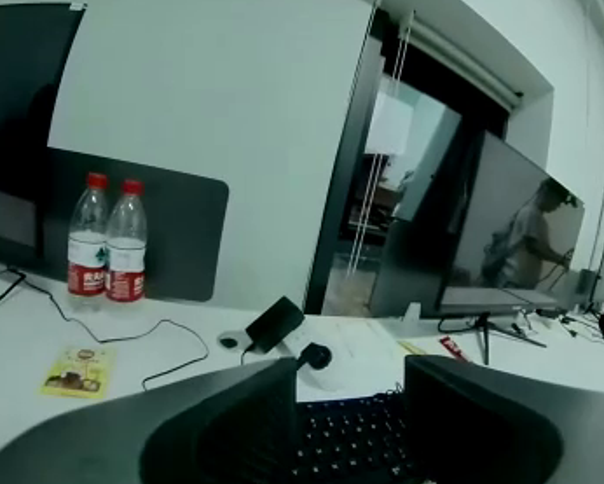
Question: How far away does point (334,93) sit from the point where this was shot?
Answer: 67.4 cm.

Question: how far behind the keyboard seen at (348,439), depth-wise, is point (395,367)?
Answer: 18.2 cm.

Question: distance point (334,93) and the keyboard seen at (348,439)
Answer: 76.4 cm.

Question: Checking: how far is point (356,121) from my camera right now?
Answer: 78.0 cm.

Question: the depth at point (505,96)?
Answer: 87.3 cm.

Question: Point (377,353) — depth?
Answer: 45.8 cm.

Question: How far are point (377,353) and point (281,2) from each other?
Answer: 90.1 cm.

